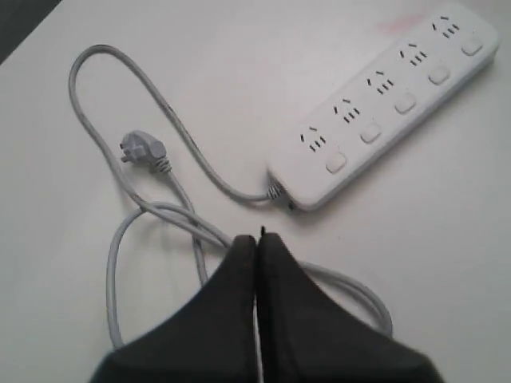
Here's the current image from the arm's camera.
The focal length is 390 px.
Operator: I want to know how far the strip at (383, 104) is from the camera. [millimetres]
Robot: About 368 millimetres
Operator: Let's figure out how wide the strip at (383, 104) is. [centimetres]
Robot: About 7.4 centimetres
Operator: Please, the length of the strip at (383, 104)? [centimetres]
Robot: About 24.7 centimetres
